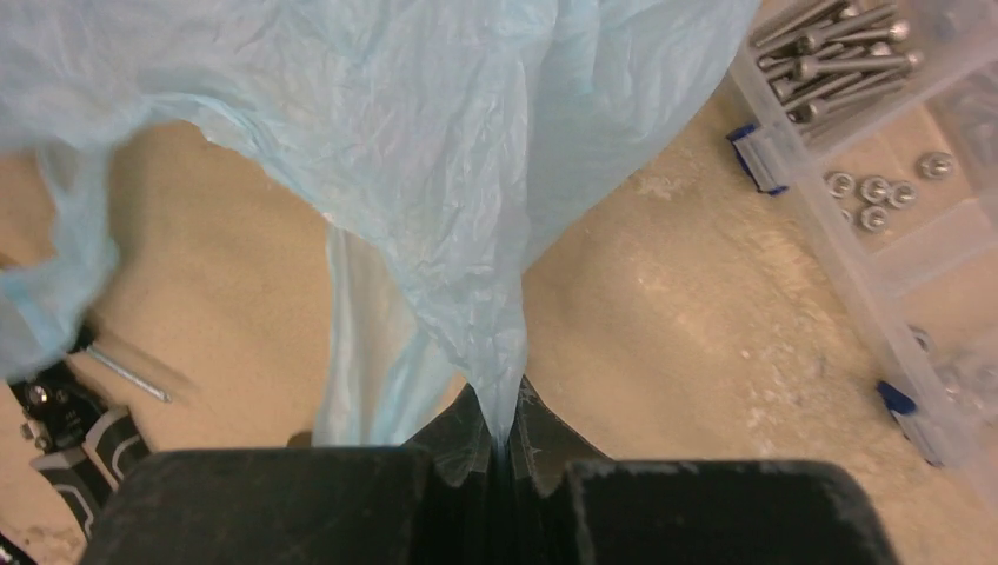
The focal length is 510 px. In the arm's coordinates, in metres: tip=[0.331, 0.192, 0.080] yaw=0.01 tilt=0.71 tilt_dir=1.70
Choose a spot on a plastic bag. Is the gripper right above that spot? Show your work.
Plastic bag: at (452, 118)
Going straight down, the gripper lands at: (520, 331)
Error right in the picture ≈ -0.009 m
Error up in the picture ≈ 0.070 m
Picture right, in the arm's axes = (cos(yaw), sin(yaw)) = (cos(0.01), sin(0.01)) = (1.000, 0.010)
Picture up, in the arm's axes = (-sin(yaw), cos(yaw)) = (-0.010, 1.000)
Move = error right × picture right + error up × picture up = -0.009 × (1.000, 0.010) + 0.070 × (-0.010, 1.000) = (-0.010, 0.070) m
Target = tip + move = (0.331, 0.192) + (-0.010, 0.070) = (0.321, 0.262) m
Length of the move = √((-0.010)² + 0.070²) = 0.071 m
Lined up (within 0.02 m)? 0.071 ≥ 0.02, so no
